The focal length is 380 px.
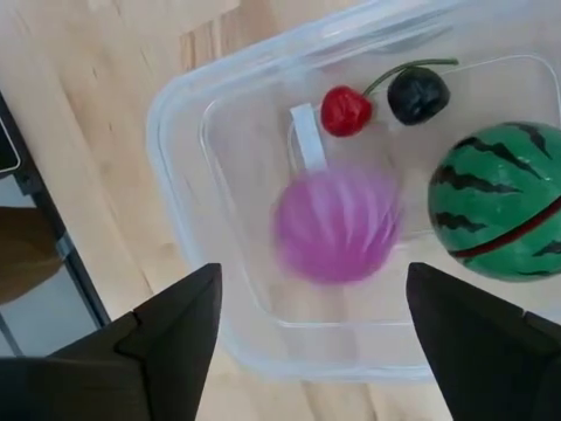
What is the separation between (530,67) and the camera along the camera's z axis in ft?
0.537

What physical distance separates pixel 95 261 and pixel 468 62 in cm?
27.2

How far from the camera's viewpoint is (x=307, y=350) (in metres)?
0.251

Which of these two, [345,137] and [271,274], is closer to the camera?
[345,137]

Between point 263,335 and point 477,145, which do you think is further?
point 263,335

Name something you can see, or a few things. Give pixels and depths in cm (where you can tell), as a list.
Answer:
- green striped watermelon ball (519, 200): 12.5 cm
- purple ball (337, 222)
- clear tupperware (177, 176)

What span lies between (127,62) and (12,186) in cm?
13.5

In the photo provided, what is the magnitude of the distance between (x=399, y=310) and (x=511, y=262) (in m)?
0.096

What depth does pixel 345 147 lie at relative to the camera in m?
0.201

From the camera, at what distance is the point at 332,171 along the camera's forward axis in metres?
0.199

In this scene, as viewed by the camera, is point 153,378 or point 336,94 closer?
point 153,378

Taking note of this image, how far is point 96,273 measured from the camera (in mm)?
290

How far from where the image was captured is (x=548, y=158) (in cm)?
12.3

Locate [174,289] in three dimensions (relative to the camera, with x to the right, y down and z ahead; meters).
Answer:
(-0.024, 0.018, 0.086)

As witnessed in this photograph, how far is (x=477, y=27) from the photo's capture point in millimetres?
165

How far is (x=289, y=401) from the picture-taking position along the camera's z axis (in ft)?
0.891

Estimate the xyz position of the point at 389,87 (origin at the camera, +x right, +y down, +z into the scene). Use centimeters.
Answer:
(5.0, -5.6, 17.3)

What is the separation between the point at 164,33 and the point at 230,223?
11.5 cm
